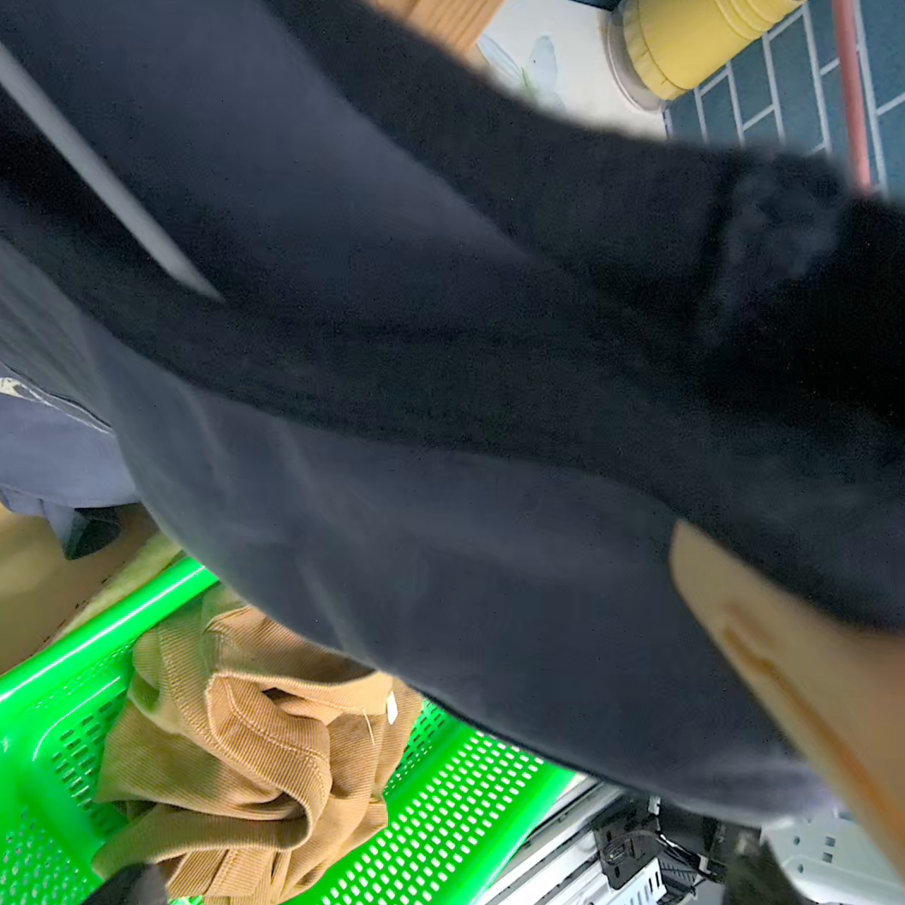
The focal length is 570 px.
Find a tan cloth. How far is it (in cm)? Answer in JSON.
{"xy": [255, 736], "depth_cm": 30.3}
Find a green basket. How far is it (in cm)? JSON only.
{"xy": [4, 830], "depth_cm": 28.4}
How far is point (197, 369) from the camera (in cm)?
7.8
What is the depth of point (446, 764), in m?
0.441
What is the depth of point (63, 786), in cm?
33.1
